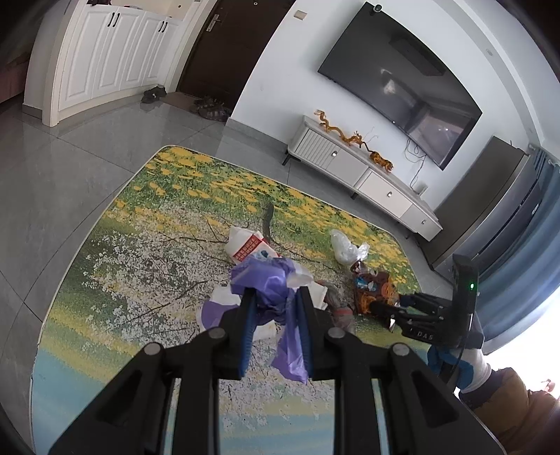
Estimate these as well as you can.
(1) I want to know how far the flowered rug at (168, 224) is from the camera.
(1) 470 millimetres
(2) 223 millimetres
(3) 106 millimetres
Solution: 2
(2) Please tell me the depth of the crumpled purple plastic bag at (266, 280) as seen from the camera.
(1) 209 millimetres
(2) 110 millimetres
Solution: 2
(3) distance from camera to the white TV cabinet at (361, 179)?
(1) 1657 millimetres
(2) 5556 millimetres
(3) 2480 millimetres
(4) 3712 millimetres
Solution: 1
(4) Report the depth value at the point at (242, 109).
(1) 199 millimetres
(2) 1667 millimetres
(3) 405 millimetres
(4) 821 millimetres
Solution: 2
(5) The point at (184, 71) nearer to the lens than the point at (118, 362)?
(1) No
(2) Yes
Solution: 1
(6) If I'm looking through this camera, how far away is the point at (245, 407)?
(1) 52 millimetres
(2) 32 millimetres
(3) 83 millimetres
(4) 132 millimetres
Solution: 4
